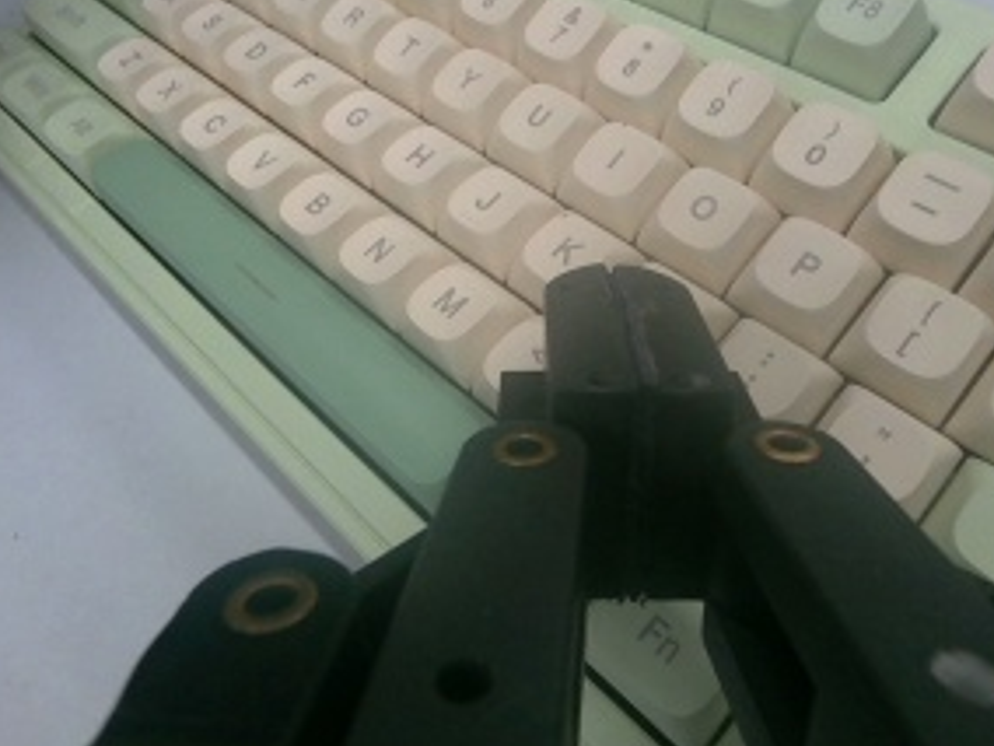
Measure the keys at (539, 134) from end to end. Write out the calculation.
Physical span ≈ 1.6 cm
Edges: (516, 169), (565, 96)
Span in the image = √((565 - 516)² + (169 - 96)²) = 88 px
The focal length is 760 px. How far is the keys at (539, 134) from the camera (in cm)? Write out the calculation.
Distance = focal length · physical span / span in the image = 760 · 1.6 / 88 = 13.8 cm
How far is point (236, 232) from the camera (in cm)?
14.5
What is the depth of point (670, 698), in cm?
9.3
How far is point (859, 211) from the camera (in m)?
0.119
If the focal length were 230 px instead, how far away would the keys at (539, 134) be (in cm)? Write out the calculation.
Distance = focal length · physical span / span in the image = 230 · 1.6 / 88 = 4.2 cm
